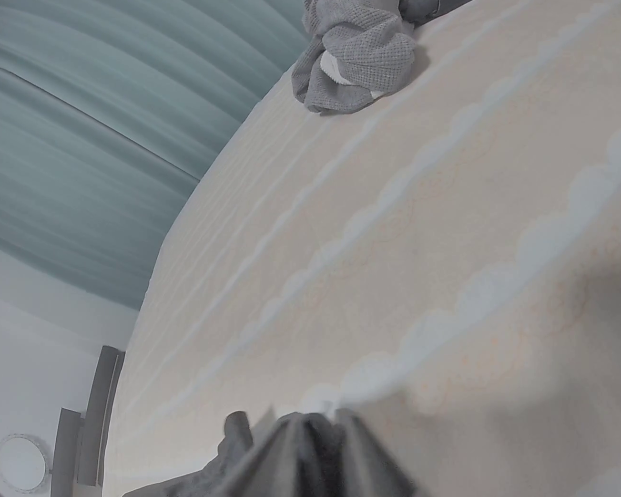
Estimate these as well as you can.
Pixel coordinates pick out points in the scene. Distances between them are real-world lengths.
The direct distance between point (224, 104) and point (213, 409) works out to 142 cm.
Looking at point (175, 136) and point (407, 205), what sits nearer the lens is point (407, 205).
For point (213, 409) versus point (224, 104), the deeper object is point (224, 104).
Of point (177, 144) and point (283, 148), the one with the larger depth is point (177, 144).
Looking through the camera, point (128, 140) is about 120 cm away.
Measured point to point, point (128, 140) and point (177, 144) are 30 cm apart.
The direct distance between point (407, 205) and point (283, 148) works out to 24 cm.
